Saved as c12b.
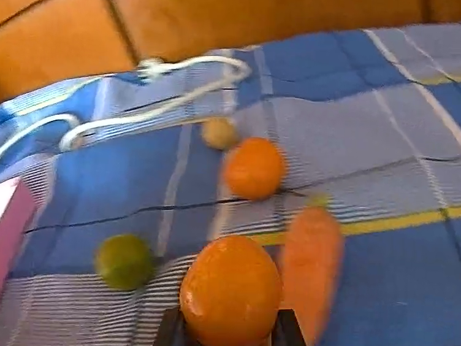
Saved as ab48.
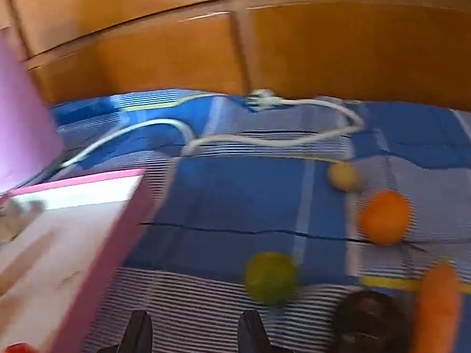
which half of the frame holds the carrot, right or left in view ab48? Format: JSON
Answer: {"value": "right"}
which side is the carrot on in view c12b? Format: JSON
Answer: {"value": "right"}
